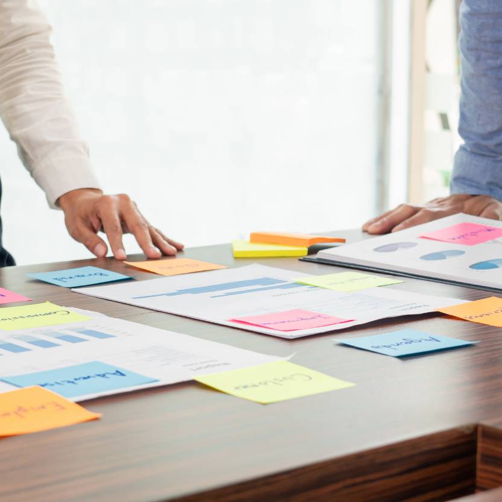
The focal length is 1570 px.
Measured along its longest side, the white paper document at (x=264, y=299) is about 28.8 cm.
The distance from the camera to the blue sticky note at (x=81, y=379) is 88.7 cm.
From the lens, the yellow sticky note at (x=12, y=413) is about 81.9 cm away.
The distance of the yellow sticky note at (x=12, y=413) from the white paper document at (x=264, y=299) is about 36.3 cm.
